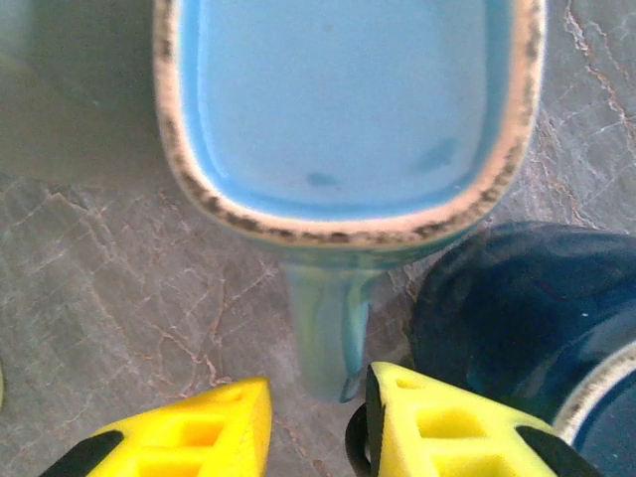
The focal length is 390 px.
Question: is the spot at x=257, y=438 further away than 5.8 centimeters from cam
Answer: yes

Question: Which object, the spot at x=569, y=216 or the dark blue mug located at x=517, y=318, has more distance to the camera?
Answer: the spot at x=569, y=216

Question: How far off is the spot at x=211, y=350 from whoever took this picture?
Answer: about 16.6 centimeters

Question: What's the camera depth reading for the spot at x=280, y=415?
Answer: about 16.6 centimeters

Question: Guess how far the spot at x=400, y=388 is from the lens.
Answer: about 7.6 centimeters

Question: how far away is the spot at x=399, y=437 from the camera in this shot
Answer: about 6.0 centimeters

